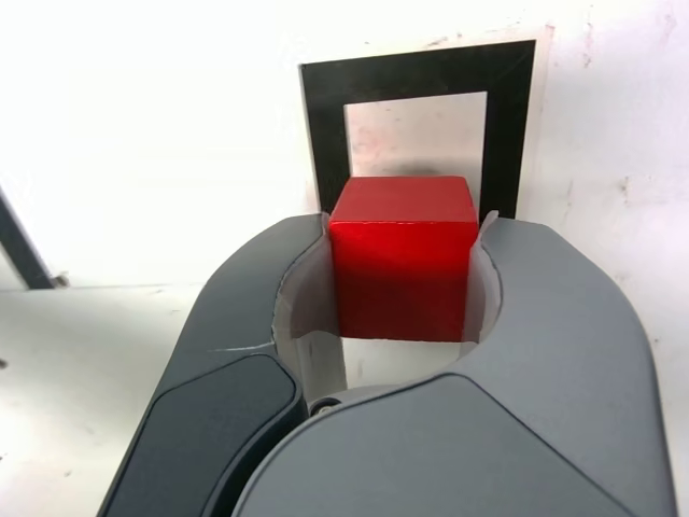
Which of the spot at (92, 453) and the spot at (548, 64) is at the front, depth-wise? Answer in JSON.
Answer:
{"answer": "spot at (548, 64)"}
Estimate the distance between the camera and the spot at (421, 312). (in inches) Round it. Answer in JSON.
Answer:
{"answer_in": 5}
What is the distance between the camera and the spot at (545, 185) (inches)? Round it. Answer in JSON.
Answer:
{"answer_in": 8}
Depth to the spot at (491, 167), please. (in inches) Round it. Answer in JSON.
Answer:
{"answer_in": 8}
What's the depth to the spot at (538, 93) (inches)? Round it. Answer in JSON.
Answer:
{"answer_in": 7}
